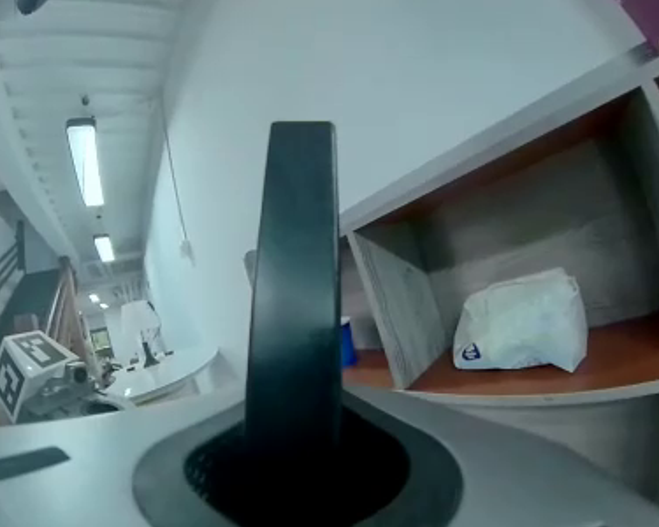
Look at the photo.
* **the surface at (218, 283) camera range:** 1129 millimetres
* **the surface at (352, 267) camera range:** 512 millimetres
* **depth gap the surface at (79, 281) vs the surface at (208, 176):** 2254 millimetres
* **the surface at (115, 93)-to-surface at (71, 255) depth gap:** 1733 millimetres
* **sensor-to-surface at (292, 108) distance:** 549 millimetres
* **3D dist the surface at (115, 93) to the surface at (292, 108):** 1896 millimetres
